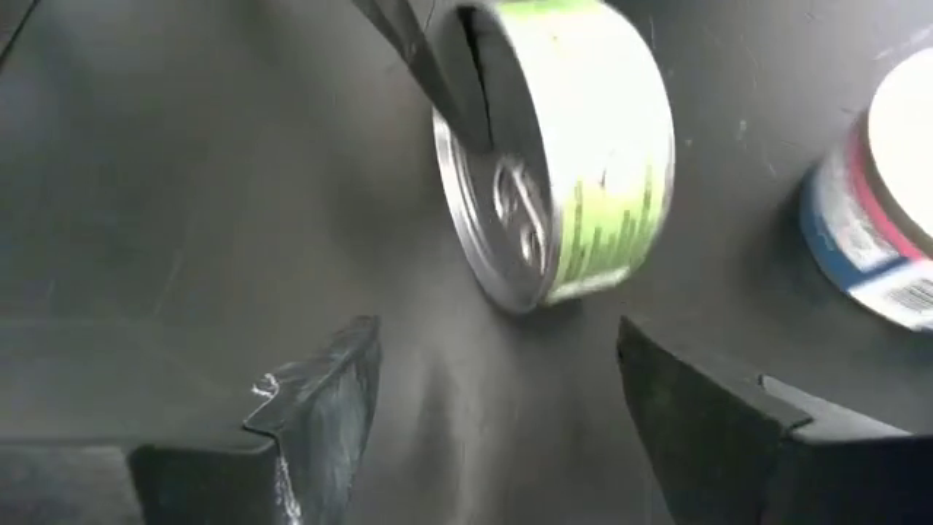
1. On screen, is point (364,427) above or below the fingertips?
below
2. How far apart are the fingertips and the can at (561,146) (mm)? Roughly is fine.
44 mm
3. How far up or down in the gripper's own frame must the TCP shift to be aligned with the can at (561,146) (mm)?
up 43 mm
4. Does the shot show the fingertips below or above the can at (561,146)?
below
